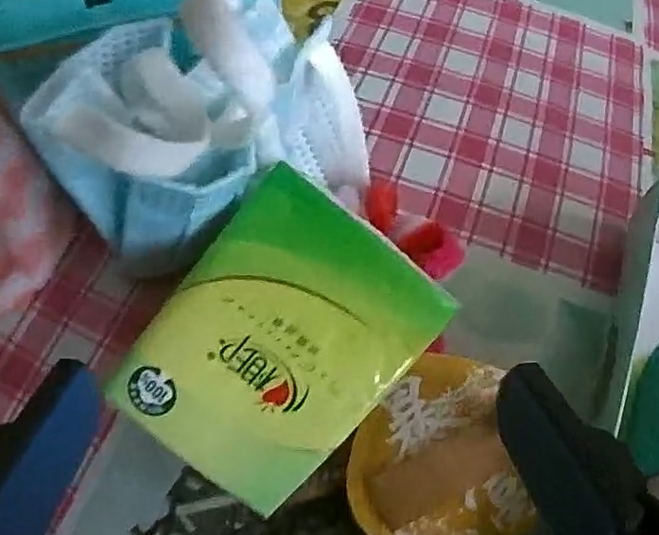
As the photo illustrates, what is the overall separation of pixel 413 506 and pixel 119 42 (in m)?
0.110

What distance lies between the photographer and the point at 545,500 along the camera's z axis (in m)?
0.090

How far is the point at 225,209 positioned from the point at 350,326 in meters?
0.033

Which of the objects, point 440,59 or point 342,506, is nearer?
point 342,506

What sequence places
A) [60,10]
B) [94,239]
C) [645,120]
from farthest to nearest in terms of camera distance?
[645,120] > [94,239] > [60,10]

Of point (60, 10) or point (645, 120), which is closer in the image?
point (60, 10)

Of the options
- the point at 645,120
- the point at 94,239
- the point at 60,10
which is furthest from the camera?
the point at 645,120

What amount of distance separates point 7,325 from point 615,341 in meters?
0.176

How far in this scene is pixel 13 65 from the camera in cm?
10.8

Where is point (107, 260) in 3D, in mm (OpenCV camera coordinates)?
(-66, -1, 166)

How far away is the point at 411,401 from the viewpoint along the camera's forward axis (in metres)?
0.130

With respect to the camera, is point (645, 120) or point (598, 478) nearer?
point (598, 478)

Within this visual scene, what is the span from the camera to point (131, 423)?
0.143 meters

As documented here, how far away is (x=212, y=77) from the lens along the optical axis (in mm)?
88

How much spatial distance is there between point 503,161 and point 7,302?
162 mm

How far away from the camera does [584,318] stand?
0.158 m

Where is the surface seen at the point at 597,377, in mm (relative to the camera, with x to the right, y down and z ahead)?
(75, 32, 150)

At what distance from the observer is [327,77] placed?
0.115 metres

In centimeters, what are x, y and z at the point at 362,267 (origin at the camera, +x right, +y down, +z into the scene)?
(0.6, 0.0, 11.2)

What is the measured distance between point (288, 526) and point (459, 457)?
0.045 m

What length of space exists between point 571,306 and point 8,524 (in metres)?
0.149

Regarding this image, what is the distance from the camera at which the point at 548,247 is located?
6.63 inches

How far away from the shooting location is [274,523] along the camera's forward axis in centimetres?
13.3
